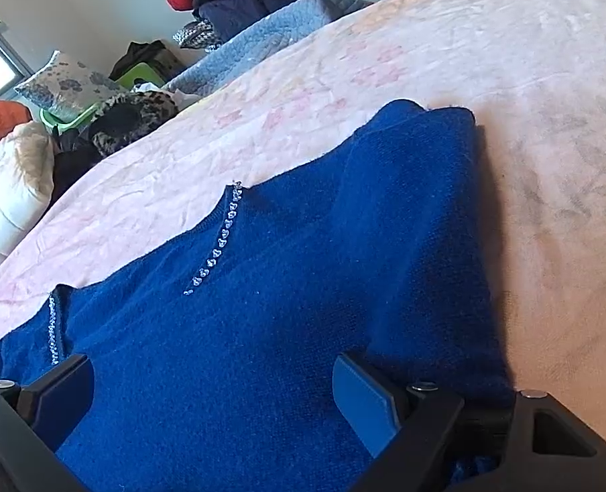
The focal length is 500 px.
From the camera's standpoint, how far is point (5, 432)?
6.7 cm

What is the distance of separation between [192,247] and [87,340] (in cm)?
8.6

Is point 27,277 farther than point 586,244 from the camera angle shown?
Yes

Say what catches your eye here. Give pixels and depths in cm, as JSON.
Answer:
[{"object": "pink bedsheet", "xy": [596, 78], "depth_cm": 18.4}, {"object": "small blue knit sweater", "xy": [281, 307], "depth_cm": 18.9}]

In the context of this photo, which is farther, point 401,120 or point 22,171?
point 22,171

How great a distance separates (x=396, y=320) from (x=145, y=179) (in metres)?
0.38

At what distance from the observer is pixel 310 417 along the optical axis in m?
0.14

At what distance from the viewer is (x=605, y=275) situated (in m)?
0.12

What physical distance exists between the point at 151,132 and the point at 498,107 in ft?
1.98

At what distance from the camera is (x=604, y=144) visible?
158 millimetres

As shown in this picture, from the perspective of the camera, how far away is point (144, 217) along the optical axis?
0.40 meters

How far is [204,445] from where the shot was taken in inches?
6.15

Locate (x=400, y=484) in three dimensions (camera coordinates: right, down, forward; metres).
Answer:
(0.015, 0.034, 0.065)

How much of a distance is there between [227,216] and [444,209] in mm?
148

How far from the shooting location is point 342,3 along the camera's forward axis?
763mm

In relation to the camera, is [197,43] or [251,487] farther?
[197,43]

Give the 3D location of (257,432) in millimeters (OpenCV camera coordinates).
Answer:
(-13, 58, 149)

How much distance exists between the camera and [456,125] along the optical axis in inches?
7.53
